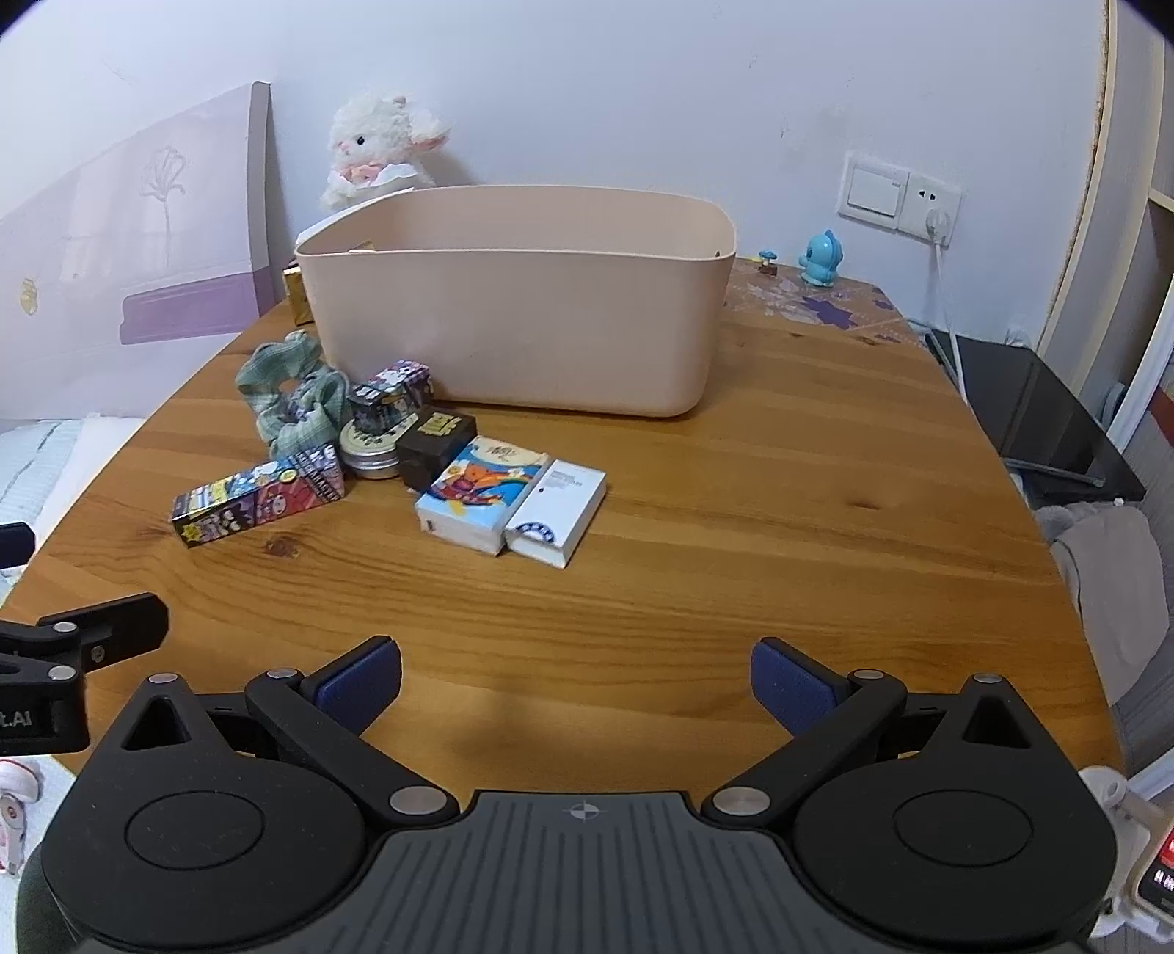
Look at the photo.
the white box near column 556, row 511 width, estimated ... 0.04 metres
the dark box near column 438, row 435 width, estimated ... 0.05 metres
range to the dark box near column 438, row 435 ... 0.30 metres
